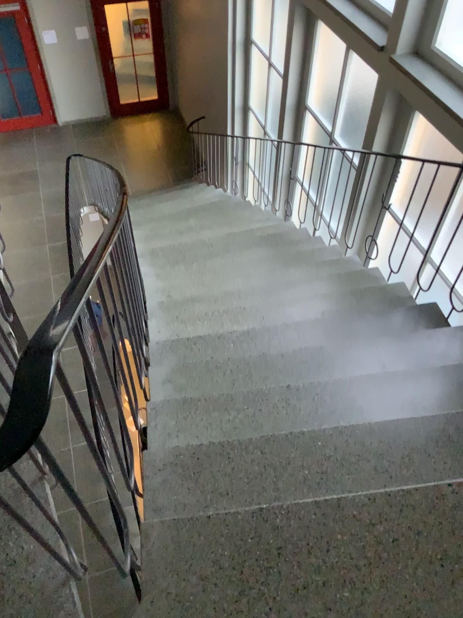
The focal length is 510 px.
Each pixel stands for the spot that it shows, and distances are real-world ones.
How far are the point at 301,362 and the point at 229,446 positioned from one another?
0.74 m

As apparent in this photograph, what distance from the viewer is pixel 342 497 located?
148 cm

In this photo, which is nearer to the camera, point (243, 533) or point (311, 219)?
point (243, 533)

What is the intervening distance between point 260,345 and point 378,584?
140cm

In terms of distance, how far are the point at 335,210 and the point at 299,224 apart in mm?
615

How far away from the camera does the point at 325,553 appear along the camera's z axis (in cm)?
137

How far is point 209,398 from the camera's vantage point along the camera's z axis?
84.2 inches

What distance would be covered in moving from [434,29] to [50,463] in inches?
134

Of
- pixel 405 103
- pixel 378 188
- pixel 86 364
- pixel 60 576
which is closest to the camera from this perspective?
pixel 86 364

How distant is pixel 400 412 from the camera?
6.49ft

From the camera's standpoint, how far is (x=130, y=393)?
5.58 feet

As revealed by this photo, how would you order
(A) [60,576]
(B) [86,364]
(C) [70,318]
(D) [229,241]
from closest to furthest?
(C) [70,318]
(B) [86,364]
(A) [60,576]
(D) [229,241]

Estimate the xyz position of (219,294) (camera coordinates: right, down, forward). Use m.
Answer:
(-0.07, -0.05, 3.38)

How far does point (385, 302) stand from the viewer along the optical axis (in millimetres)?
3031

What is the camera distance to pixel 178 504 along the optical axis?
158 centimetres

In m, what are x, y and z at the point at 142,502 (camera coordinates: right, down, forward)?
(-0.27, 0.61, 1.57)

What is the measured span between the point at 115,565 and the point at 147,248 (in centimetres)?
377

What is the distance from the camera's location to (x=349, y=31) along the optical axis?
367cm

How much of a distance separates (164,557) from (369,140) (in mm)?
3357

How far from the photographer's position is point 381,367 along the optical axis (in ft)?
7.55

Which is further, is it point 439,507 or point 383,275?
point 383,275

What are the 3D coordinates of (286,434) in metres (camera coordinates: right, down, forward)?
(0.20, 0.47, 1.82)
